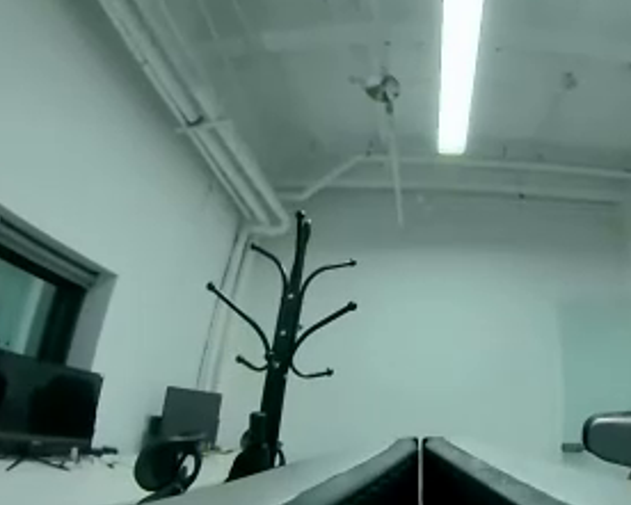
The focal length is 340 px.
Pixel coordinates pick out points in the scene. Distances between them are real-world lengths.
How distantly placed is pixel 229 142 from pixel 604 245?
3.64 metres

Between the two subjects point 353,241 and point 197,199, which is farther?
point 353,241

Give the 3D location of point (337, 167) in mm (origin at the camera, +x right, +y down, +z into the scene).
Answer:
(195, -837, 3415)

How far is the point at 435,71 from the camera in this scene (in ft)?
8.25

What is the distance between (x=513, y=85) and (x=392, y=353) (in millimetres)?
2555

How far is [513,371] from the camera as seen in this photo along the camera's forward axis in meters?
2.56

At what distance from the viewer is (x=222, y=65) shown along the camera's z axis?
2781 mm

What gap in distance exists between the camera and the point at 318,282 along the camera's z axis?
3.43 meters

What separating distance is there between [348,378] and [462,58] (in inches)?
102.25

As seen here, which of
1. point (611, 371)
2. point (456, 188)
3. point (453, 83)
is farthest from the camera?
point (456, 188)

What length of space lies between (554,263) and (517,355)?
1.04 metres

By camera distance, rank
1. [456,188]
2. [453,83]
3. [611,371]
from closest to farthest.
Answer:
[453,83] → [611,371] → [456,188]

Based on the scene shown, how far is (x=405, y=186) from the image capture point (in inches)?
137.05

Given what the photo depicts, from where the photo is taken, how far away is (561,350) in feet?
8.17

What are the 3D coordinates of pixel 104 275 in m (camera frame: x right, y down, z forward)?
(-1.391, 0.132, 2.239)

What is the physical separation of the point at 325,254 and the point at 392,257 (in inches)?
26.56

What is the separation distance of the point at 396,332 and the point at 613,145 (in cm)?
285.3

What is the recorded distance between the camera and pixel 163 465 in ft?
3.25

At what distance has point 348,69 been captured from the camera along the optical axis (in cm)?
276.9

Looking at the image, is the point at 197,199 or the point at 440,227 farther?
the point at 440,227

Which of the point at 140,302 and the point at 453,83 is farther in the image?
the point at 140,302

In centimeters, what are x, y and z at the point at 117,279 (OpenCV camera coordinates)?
(-128.7, 16.1, 223.1)

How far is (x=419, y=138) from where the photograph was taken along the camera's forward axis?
126.66 inches
